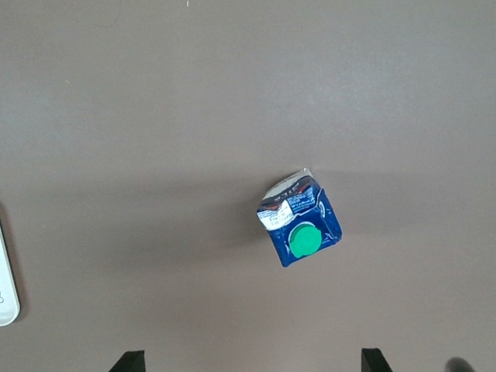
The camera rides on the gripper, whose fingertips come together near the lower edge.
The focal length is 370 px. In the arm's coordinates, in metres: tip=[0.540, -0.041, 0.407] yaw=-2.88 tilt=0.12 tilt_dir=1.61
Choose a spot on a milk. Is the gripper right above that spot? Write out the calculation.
Milk: pixel (298, 230)
Where the gripper would land: (270, 234)
Offset right in the image: about 0.029 m
Offset up in the image: about 0.004 m
Image right, in the arm's axes = (cos(yaw), sin(yaw)) = (cos(-2.88), sin(-2.88)) = (-0.966, -0.259)
Image up, in the arm's axes = (-sin(yaw), cos(yaw)) = (0.259, -0.966)
Move = offset right * image right + offset up * image up = 0.029 * (-0.966, -0.259) + 0.004 * (0.259, -0.966) = (-0.027, -0.011) m
Goal = tip + move = (0.540, -0.041) + (-0.027, -0.011) = (0.513, -0.052) m
Length of the move = sqrt((-0.027)^2 + (-0.011)^2) = 0.029 m
Lined up (within 0.02 m)? 0.029 >= 0.02, so no
